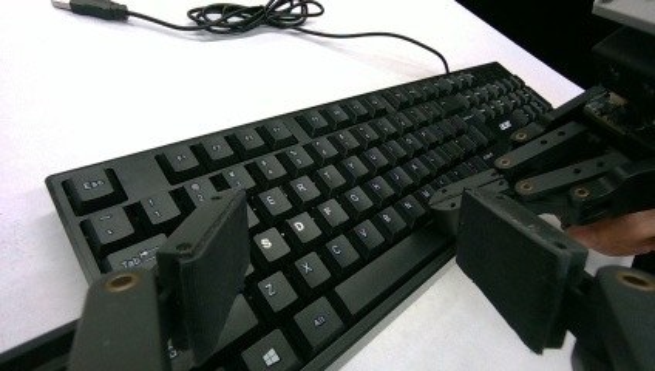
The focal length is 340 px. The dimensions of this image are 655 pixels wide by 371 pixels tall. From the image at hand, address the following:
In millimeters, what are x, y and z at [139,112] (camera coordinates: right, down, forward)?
(-114, -45, 202)

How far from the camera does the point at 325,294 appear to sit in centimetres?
15.1

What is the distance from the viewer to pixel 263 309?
137 millimetres

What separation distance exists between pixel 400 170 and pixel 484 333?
0.102 meters

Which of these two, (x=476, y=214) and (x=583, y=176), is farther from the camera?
(x=583, y=176)

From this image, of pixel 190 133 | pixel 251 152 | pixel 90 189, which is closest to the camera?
pixel 90 189

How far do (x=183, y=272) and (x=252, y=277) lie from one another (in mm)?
81

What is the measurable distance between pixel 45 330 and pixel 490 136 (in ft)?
0.972

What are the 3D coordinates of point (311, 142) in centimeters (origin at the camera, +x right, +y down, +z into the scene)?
(-1.0, -2.5, 19.9)

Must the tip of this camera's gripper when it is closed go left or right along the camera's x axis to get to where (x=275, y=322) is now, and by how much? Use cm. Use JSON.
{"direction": "left", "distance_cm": 3.1}

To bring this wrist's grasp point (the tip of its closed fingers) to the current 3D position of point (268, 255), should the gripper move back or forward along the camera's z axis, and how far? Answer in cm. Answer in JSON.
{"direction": "forward", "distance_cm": 3.4}

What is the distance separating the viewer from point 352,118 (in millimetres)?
231

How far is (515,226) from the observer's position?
7.4cm

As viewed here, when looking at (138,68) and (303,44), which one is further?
(303,44)

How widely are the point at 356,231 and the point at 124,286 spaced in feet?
0.399

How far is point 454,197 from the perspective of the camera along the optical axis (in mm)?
188

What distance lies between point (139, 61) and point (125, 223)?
0.146 metres

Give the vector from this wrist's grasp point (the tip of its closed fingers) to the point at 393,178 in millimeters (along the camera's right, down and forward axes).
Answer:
(30, -12, 91)

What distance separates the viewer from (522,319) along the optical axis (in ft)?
0.242

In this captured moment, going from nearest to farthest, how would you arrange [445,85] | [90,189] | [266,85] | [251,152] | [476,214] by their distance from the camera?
[476,214], [90,189], [251,152], [266,85], [445,85]

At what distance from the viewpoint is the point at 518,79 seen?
372mm

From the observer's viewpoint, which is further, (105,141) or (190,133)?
(190,133)

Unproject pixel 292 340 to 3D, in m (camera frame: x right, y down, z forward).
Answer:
(-0.014, 0.062, 0.135)

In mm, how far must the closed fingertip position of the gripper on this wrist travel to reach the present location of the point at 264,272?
58

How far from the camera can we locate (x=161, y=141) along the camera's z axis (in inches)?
7.60

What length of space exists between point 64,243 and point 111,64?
0.133 metres

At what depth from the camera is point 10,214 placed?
0.144 meters
